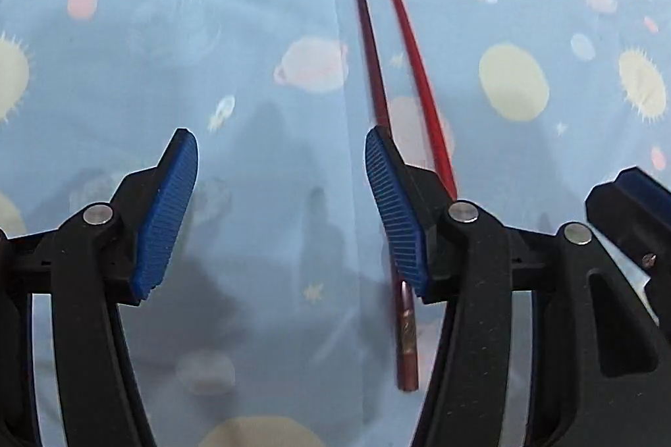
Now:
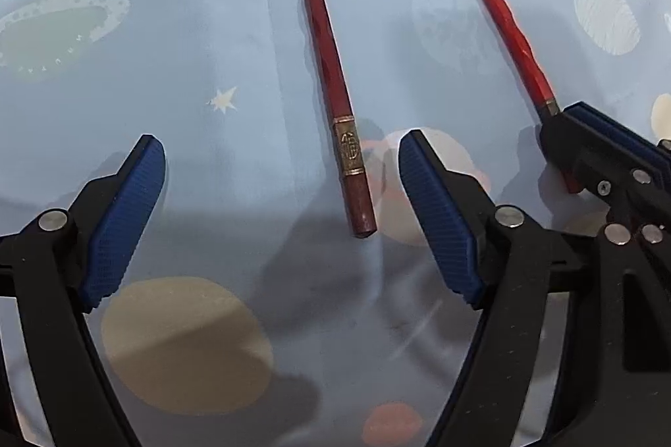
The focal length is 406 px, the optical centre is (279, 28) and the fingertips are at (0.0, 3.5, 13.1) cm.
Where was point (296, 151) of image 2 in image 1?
[366, 333]
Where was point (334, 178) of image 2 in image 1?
[392, 352]
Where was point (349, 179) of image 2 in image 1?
[404, 356]
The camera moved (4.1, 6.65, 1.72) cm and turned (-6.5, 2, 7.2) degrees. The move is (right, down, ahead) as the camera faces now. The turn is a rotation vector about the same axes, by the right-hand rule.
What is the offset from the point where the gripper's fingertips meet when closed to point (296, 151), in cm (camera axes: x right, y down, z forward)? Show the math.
Same point in image 1: (366, 333)
Lens distortion: too large to triangulate
Estimated depth ≈ 12.9 cm
Right of the camera = (x - centre x) · depth / focal length = (296 - 279) · 12.9 / 406 = 0.5 cm
Down from the camera = (y - centre y) · depth / focal length = (151 - 28) · 12.9 / 406 = 3.9 cm
From the fingertips = (right, down, depth) - fingertips = (0.5, 3.9, 12.9) - (0.0, 3.5, 13.1) = (0.5, 0.4, -0.2) cm
Between the fingers? yes
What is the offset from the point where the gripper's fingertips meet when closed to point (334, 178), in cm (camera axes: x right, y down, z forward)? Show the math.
Same point in image 1: (392, 352)
Lens distortion: too large to triangulate
Estimated depth ≈ 12.4 cm
Right of the camera ≈ 1.8 cm
Down from the camera ≈ 4.8 cm
From the fingertips = (right, down, depth) - fingertips = (1.8, 4.8, 12.4) - (0.0, 3.5, 13.1) = (1.8, 1.3, -0.7) cm
Between the fingers? maybe
